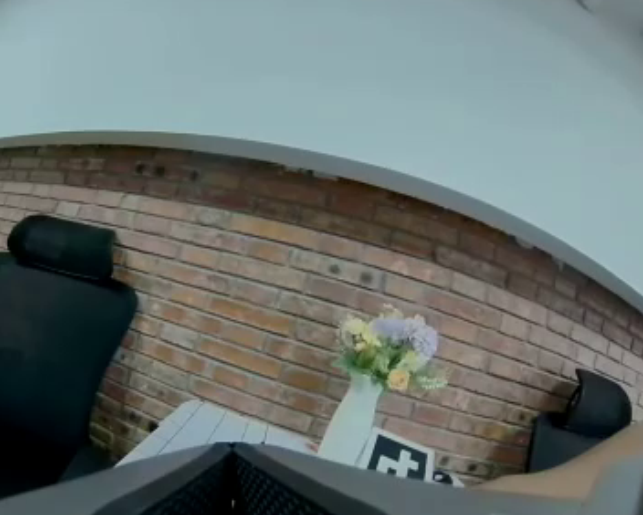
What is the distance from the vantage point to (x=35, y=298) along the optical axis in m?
0.49

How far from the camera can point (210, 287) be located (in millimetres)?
687

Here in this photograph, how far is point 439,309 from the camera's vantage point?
0.74m

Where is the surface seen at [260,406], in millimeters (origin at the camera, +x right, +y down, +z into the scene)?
(-143, 391, 645)

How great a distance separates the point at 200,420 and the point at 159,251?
0.48m

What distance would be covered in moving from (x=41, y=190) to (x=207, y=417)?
3.370 ft

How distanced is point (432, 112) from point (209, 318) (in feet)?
2.53

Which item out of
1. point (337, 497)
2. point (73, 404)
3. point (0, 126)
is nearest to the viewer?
point (337, 497)

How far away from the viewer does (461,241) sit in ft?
2.54

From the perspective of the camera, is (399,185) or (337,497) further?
(399,185)

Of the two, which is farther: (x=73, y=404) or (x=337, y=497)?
(x=73, y=404)

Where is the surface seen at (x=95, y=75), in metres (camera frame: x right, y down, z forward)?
(-0.655, -0.637, 0.633)

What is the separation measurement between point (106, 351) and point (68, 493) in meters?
0.75

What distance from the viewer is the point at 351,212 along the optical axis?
2.477 feet

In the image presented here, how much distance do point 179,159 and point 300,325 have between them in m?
0.60

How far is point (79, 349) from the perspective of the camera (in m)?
0.51

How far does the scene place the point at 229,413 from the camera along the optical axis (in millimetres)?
617

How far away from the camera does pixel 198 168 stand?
742 millimetres

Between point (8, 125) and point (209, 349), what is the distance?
3.830 feet

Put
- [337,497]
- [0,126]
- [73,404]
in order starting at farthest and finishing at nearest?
[0,126]
[73,404]
[337,497]

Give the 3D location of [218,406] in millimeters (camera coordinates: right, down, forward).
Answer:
(-260, 401, 632)

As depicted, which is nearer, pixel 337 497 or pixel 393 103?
pixel 337 497

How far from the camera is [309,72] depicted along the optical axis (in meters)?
0.67
